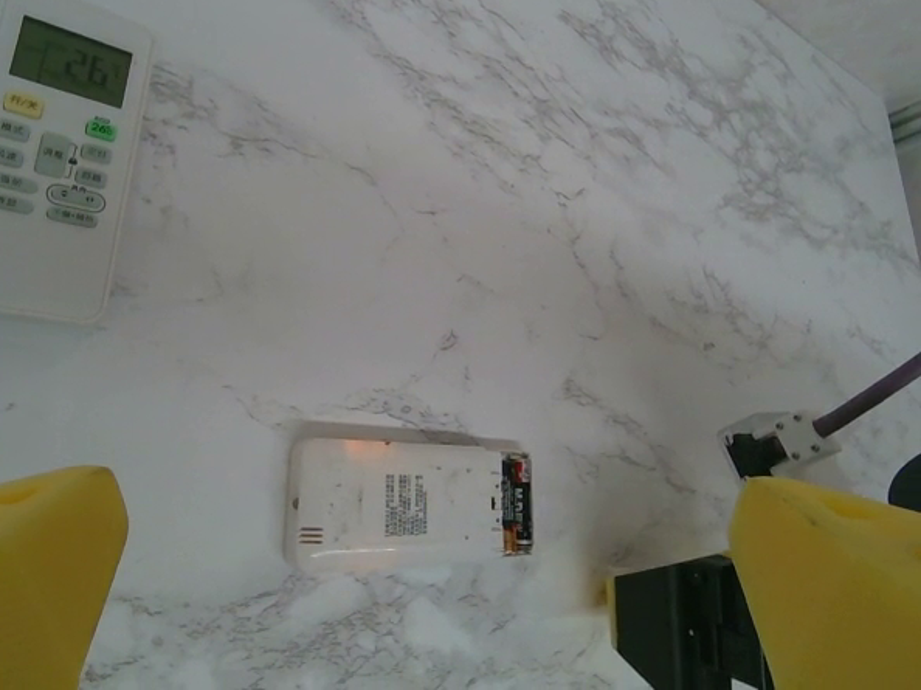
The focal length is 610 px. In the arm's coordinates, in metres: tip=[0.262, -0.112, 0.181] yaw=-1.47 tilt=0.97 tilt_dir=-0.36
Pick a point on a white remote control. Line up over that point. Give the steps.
White remote control: pixel (27, 241)
Spot straight below the gripper: (189, 503)
Gap right in the image ≈ -0.070 m
Gap up in the image ≈ 0.086 m
Image right, in the arm's axes = (cos(yaw), sin(yaw)) = (cos(-1.47), sin(-1.47)) = (0.101, -0.995)
Image up, in the arm's axes = (-sin(yaw), cos(yaw)) = (0.995, 0.101)
Move = gap right * image right + gap up * image up = -0.070 * (0.101, -0.995) + 0.086 * (0.995, 0.101) = (0.078, 0.078) m
New position = tip + move = (0.262, -0.112) + (0.078, 0.078) = (0.340, -0.034) m
Length of the move = sqrt(0.078^2 + 0.078^2) = 0.110 m
Lined up to begin with (within 0.02 m)? 0.110 >= 0.02, so no
